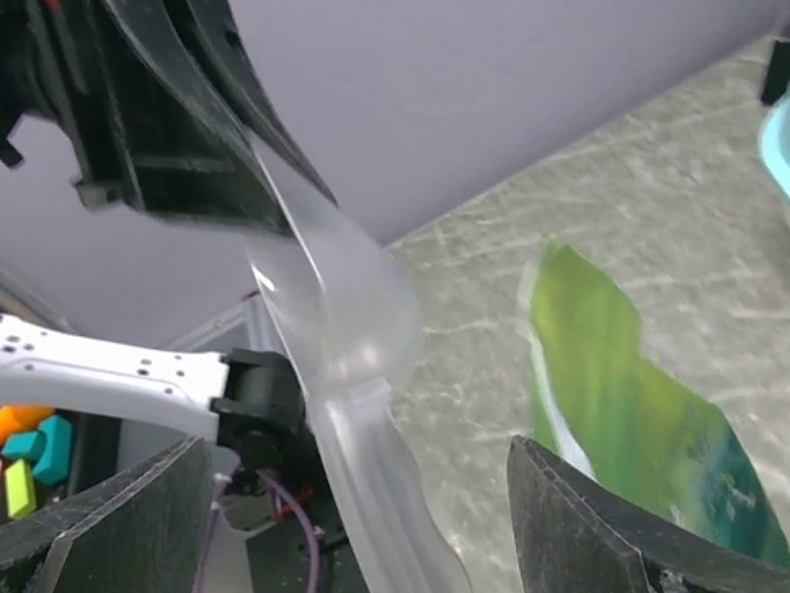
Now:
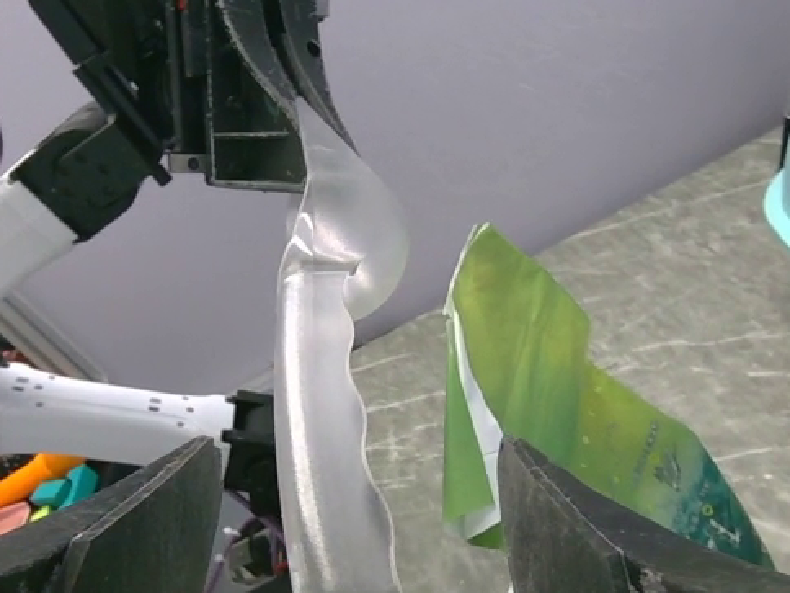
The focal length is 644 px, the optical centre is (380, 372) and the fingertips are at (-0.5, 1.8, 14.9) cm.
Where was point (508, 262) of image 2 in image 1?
[576, 275]
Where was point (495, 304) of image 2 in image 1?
[567, 321]
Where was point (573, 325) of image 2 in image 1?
[630, 329]
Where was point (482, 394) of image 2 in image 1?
[564, 421]
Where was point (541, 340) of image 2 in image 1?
[607, 352]
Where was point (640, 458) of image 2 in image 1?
[675, 439]
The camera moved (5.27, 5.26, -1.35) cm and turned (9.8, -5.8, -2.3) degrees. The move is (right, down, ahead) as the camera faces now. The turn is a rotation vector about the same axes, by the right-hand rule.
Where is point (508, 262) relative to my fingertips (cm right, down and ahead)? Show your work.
Match in image 1: (576, 275)
Lens distortion: small
Without the rotation = (576, 275) rotated by (-9.8, 5.8, 2.3) degrees = (649, 394)
Shift in x = 649 - 508 = 141 px
Pixels from centre = 649 - 380 = 269 px
Depth = (focal length * move right - pixels from centre * move ahead) / shift = (644 * 5.27 - 269 * (-1.35)) / 141 = (3393.88 - (-363.15)) / 141 = 3757.03 / 141 = 26.6 cm
Right of the camera = (x - centre x) * depth / focal length = (508 - 380) * 26.6 / 644 = 5.3 cm
Down from the camera = (y - centre y) * depth / focal length = (262 - 372) * 26.6 / 644 = -4.5 cm
Offset = (right, down, depth) - fingertips = (5.3, -4.5, 26.6) - (-0.5, 1.8, 14.9) = (5.8, -6.3, 11.7) cm
Between the fingers? no
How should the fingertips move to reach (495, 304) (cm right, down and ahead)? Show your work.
Match in image 1: (567, 321)
Lens distortion: small
Without the rotation = (567, 321) rotated by (-9.8, 5.8, 2.3) degrees = (640, 441)
Shift in x = 640 - 495 = 145 px
Pixels from centre = 640 - 380 = 260 px
Depth = (focal length * move right - pixels from centre * move ahead) / shift = (644 * 5.27 - 260 * (-1.35)) / 145 = (3393.88 - (-351)) / 145 = 3744.88 / 145 = 25.8 cm
Right of the camera = (x - centre x) * depth / focal length = (495 - 380) * 25.8 / 644 = 4.6 cm
Down from the camera = (y - centre y) * depth / focal length = (304 - 372) * 25.8 / 644 = -2.7 cm
Offset = (right, down, depth) - fingertips = (4.6, -2.7, 25.8) - (-0.5, 1.8, 14.9) = (5.1, -4.5, 10.9) cm
Between the fingers? no
